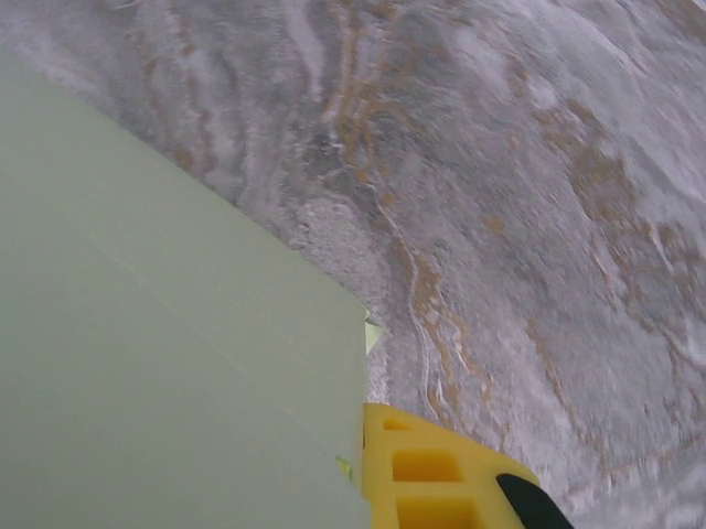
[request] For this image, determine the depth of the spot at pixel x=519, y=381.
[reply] 18.6cm
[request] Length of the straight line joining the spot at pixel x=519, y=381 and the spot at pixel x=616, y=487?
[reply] 6.1cm
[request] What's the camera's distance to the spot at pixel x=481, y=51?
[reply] 19.7cm
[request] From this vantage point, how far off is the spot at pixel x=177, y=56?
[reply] 19.5cm
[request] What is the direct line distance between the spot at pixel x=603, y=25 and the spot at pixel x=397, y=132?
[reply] 11.1cm
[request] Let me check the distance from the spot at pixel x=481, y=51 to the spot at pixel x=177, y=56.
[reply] 14.0cm
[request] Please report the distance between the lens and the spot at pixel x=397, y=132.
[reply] 19.4cm
